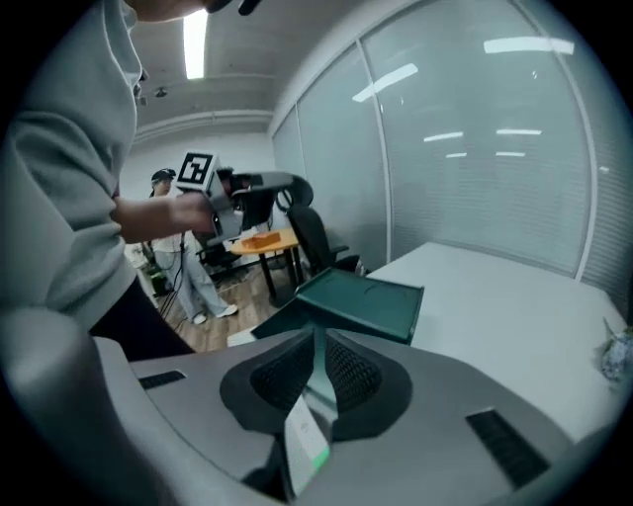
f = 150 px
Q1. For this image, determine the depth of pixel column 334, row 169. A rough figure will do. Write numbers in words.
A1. One hundred thirty-nine centimetres

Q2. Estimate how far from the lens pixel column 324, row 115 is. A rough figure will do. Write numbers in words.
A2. One hundred twenty-three centimetres

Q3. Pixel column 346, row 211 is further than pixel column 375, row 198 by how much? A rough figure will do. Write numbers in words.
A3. Thirty-five centimetres

